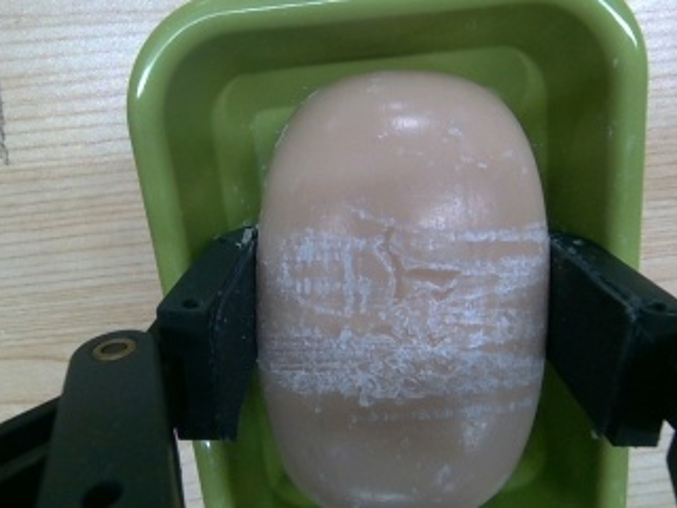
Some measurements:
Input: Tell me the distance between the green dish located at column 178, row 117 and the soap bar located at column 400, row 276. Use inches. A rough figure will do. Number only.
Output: 2
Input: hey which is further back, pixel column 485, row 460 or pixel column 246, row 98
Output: pixel column 246, row 98
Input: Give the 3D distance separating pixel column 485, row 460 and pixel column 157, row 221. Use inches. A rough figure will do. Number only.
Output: 3
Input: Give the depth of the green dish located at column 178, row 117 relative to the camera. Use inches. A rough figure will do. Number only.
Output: 3
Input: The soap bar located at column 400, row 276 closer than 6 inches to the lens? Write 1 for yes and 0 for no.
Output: 1
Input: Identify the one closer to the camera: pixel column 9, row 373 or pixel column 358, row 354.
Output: pixel column 358, row 354
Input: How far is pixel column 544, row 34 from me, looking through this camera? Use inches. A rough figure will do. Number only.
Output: 3
